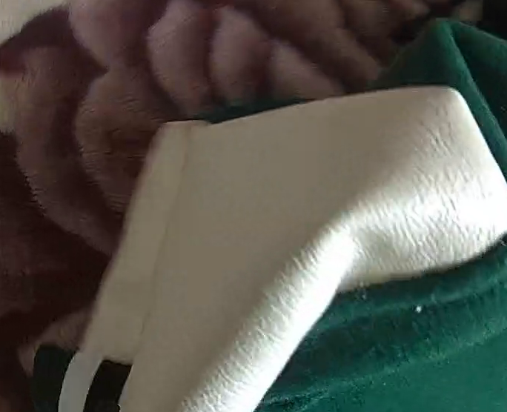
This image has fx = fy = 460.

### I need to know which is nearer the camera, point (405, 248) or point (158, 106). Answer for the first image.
Point (405, 248).

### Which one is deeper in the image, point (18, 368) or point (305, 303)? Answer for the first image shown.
Point (18, 368).

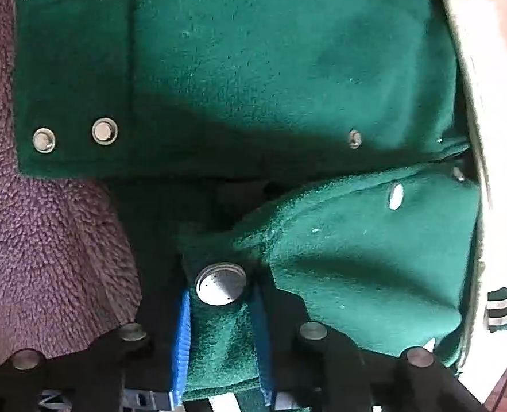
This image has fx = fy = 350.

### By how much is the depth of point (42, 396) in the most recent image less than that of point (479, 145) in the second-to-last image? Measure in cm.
2 cm.

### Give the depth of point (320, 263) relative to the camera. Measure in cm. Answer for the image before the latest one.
Approximately 8 cm.

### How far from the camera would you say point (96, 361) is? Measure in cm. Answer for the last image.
Approximately 7 cm.

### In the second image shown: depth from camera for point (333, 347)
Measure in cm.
Approximately 8 cm.

